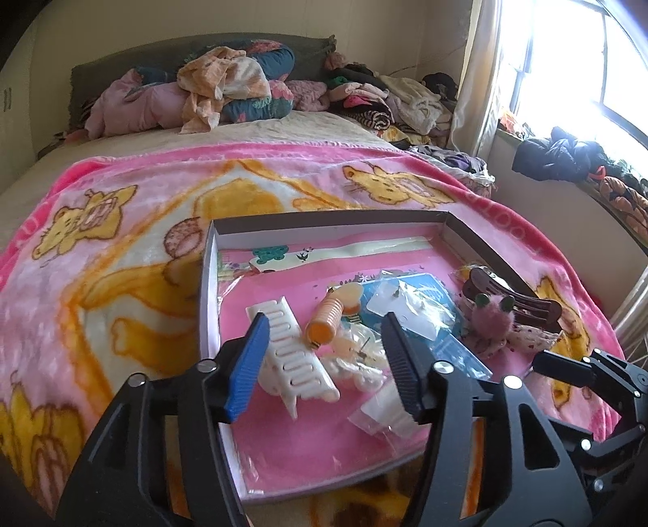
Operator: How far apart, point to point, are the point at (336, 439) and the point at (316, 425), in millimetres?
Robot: 15 mm
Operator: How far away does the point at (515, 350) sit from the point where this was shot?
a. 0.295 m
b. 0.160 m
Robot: b
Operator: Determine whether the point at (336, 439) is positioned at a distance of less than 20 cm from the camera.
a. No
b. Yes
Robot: b
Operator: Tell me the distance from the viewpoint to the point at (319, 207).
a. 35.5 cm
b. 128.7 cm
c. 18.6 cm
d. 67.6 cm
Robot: a
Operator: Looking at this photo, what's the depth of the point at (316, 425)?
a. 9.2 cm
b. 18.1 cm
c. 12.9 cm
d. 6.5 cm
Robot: c
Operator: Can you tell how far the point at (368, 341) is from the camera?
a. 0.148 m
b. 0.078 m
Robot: a
